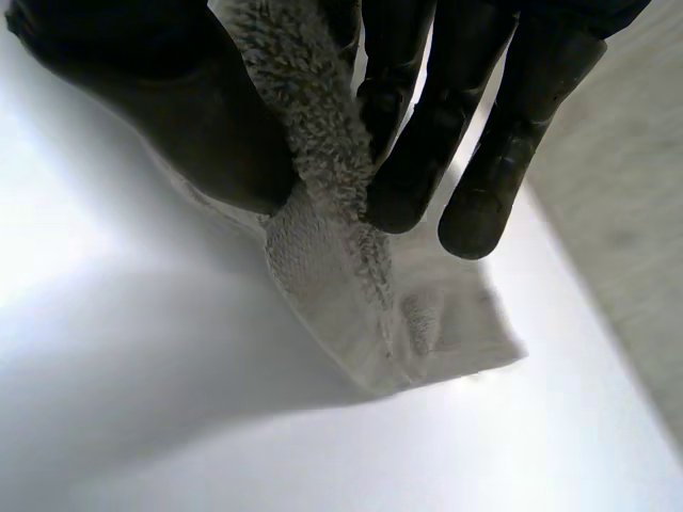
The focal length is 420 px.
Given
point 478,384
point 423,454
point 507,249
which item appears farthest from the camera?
point 507,249

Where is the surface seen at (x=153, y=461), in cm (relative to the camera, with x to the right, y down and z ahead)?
(-7.3, 8.2, 16.4)

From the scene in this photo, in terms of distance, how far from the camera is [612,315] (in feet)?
1.815

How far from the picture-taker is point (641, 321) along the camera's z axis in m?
0.530

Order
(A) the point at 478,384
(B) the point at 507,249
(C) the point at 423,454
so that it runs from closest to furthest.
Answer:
(C) the point at 423,454, (A) the point at 478,384, (B) the point at 507,249

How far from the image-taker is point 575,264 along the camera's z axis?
58.3 centimetres

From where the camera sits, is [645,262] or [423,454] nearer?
[423,454]

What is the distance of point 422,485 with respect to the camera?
239 millimetres

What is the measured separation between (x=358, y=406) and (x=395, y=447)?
3.3 cm

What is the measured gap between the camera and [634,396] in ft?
1.675

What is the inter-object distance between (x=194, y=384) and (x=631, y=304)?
56.3 centimetres

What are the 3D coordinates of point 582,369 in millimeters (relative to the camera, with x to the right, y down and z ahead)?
(265, 127, 453)

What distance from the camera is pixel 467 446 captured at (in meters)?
0.281

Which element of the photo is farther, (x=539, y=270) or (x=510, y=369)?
(x=539, y=270)

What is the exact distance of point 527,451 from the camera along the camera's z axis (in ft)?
1.046

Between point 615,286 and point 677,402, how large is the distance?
0.152 meters

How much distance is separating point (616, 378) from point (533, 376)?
203mm

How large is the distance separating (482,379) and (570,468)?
0.110m

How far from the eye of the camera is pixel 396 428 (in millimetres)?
251

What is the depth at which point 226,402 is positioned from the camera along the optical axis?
0.640 ft

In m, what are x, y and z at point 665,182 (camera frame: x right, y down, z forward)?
(0.399, -0.085, 0.508)

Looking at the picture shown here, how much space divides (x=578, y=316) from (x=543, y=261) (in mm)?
79
